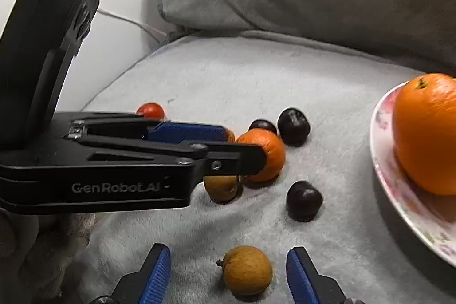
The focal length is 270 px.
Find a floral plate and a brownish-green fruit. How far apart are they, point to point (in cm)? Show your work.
Floral plate: pixel (449, 233), depth ≈ 11.3 cm
Brownish-green fruit: pixel (247, 267), depth ≈ 13.3 cm
Offset in the image plane ≈ 11.6 cm
Depth offset = 13.3 − 11.3 = 2.0 cm
Distance = √(offset in the image plane² + depth offset²) = √(11.6² + 2.0²) = 11.8 cm
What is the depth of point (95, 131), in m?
0.152
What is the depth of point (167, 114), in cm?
29.9
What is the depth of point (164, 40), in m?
0.463
